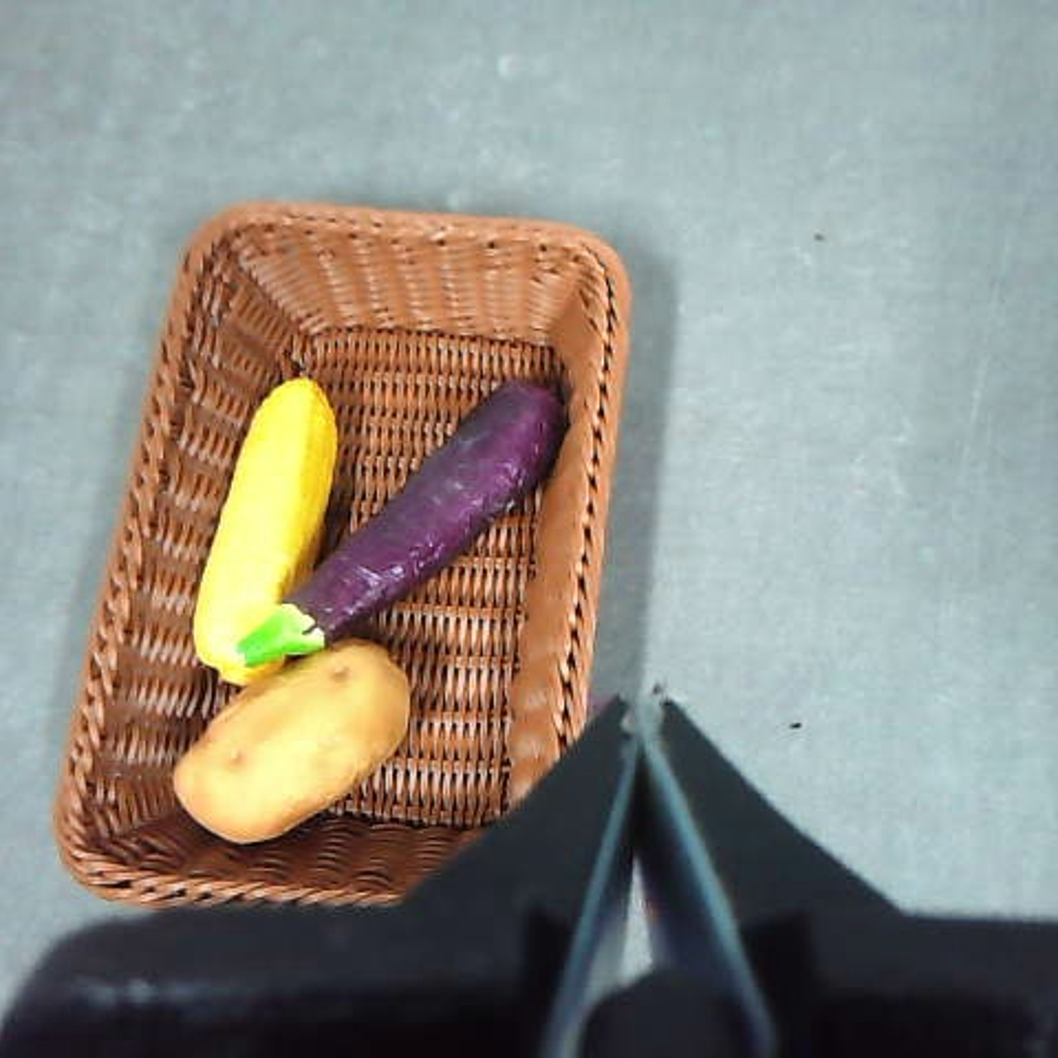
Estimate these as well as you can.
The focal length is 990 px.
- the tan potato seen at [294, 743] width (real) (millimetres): 56
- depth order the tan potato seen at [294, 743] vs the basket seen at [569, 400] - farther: basket
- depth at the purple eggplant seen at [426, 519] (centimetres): 40
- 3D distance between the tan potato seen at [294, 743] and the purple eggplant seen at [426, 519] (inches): 4
